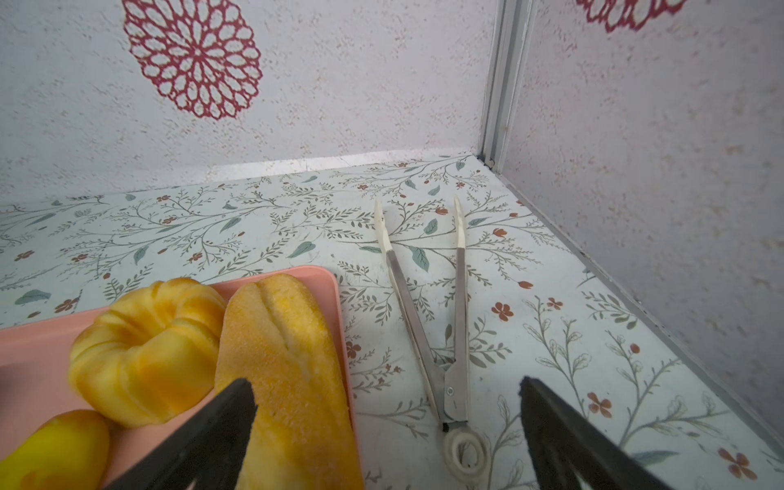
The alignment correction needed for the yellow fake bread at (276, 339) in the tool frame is 64mm left and 33mm down.
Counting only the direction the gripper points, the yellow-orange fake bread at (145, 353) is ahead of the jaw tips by 55mm.
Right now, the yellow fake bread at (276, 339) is 92mm from the gripper tips.
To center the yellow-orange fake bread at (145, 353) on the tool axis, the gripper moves 142mm left and 41mm down.
